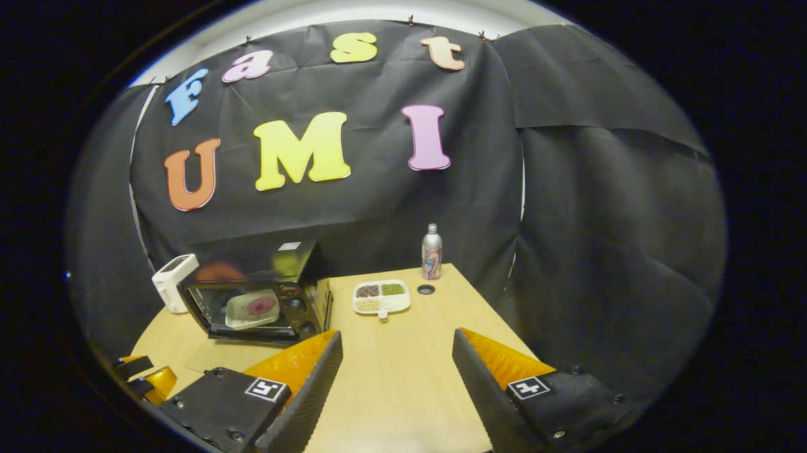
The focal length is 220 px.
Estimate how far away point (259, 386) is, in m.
0.062
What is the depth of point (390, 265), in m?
0.812
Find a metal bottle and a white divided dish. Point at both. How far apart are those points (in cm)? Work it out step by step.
Metal bottle: at (430, 240), depth ≈ 63.8 cm
White divided dish: at (380, 304), depth ≈ 57.3 cm
Gap in the image plane ≈ 24.0 cm
Depth gap = 63.8 - 57.3 = 6.5 cm
Straight-line distance = √(gap in the image plane² + depth gap²) = √(24.0² + 6.5²) = 24.9 cm
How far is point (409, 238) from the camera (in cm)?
79.0
